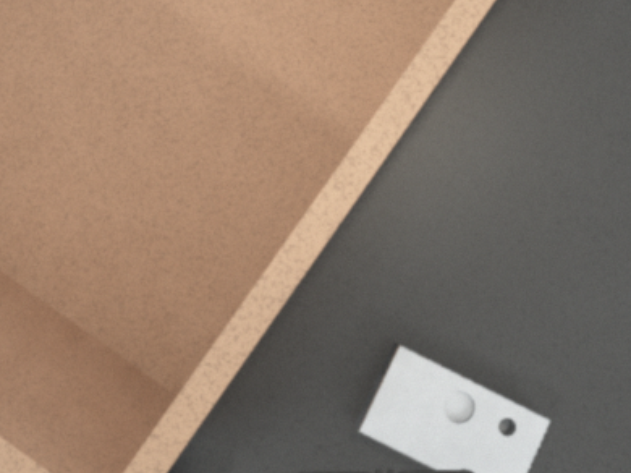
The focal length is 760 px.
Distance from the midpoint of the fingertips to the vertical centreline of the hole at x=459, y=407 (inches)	2
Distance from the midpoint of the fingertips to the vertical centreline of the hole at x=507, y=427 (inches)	3
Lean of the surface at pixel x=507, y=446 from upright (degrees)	90
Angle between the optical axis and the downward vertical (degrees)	4
